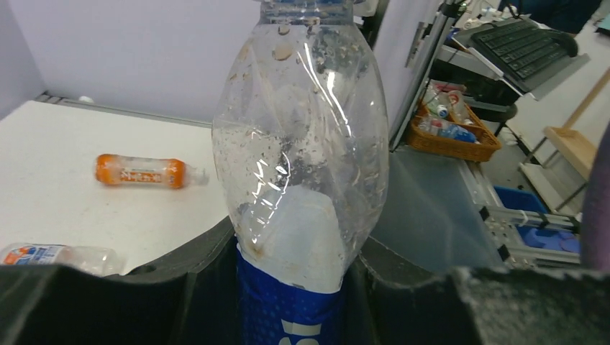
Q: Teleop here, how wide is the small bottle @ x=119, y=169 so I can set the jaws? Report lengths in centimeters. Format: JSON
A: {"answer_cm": 5.6}
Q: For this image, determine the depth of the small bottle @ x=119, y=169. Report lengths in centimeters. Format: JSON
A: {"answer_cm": 65.0}
